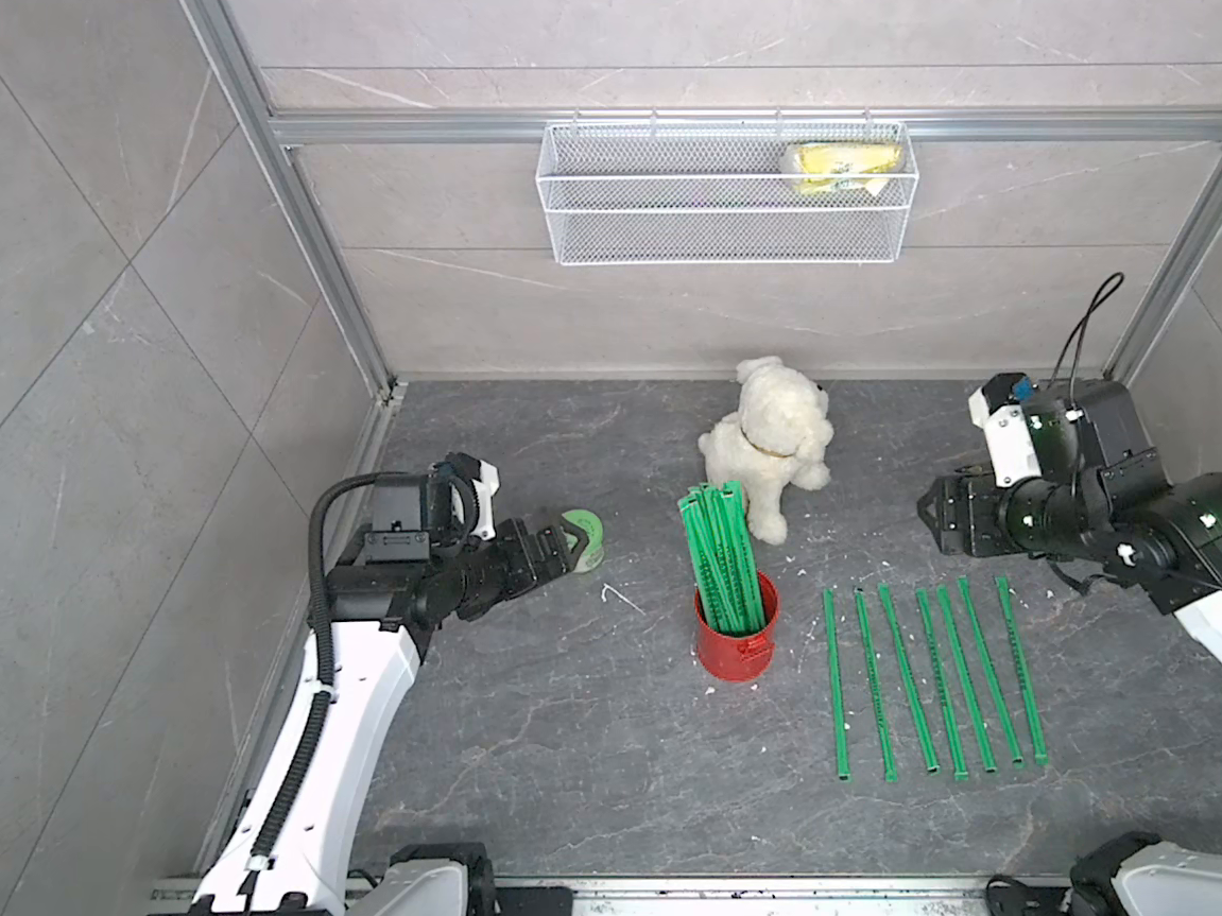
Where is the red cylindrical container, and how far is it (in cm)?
(734, 658), 85.0 cm
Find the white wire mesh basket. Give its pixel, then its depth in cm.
(831, 191), 90.9 cm
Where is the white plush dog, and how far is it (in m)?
(777, 441), 0.942 m
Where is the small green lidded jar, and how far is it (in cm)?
(586, 520), 100.4 cm
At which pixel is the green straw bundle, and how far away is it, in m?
(717, 514), 0.843 m
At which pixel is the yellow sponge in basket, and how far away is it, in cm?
(820, 168), 87.0 cm
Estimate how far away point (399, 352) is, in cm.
124.8
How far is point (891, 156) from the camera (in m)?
0.856
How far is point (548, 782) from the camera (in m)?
0.842
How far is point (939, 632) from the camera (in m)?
0.951
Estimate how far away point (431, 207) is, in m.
1.038
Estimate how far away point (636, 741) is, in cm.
87.5
